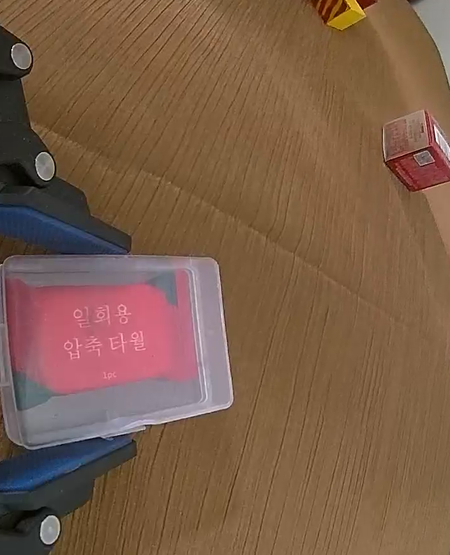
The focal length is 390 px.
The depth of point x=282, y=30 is 23.3 cm.
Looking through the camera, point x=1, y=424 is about 9.2 cm away.
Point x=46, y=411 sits 8.7 cm from the camera.
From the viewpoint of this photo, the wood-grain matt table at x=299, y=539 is 14.5 cm away.
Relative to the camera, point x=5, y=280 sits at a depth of 8.9 cm.
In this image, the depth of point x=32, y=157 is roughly 7.3 cm.
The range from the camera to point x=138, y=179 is 13.9 cm.
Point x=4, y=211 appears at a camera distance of 7.0 cm.
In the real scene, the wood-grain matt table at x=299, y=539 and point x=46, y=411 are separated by 12.9 cm, point to point.
